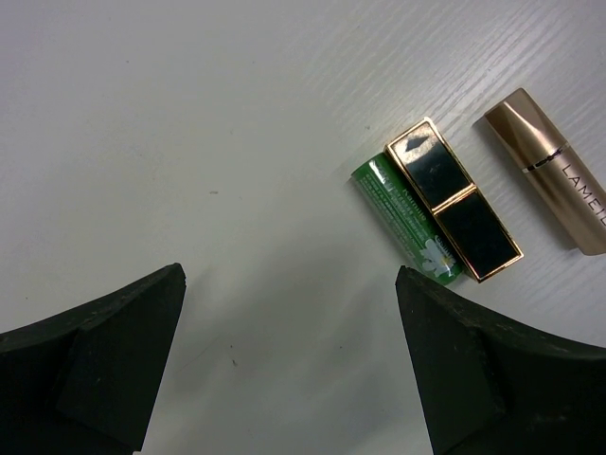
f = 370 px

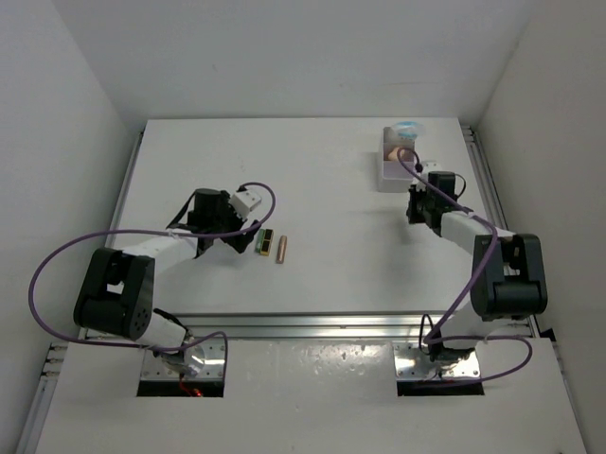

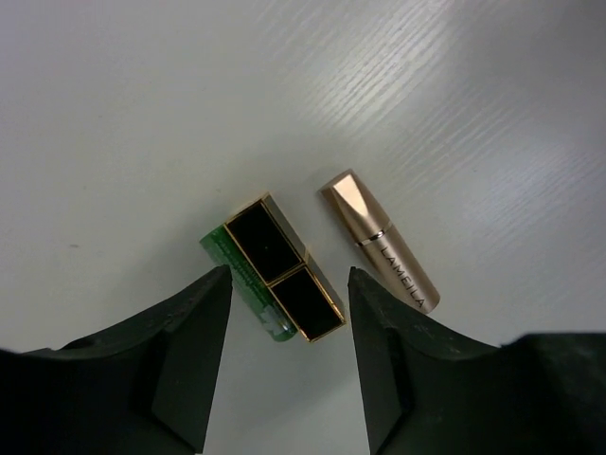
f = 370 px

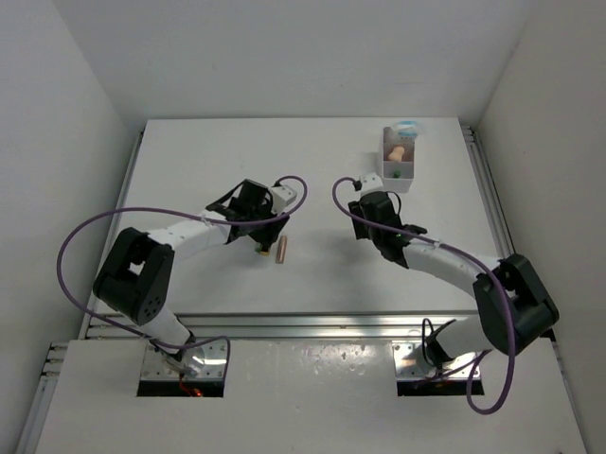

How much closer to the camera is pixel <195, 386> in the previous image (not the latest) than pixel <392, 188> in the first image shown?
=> 67 mm.
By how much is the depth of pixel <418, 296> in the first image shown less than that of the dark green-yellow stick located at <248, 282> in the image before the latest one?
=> 61 mm.
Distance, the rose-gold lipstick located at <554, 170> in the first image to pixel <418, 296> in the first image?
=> Around 92 mm.
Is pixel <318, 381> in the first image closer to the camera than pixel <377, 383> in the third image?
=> No.
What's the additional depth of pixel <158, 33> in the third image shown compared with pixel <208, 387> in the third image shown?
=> Around 60 mm.
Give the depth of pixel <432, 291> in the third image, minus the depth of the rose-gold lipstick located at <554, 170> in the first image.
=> 26 mm.
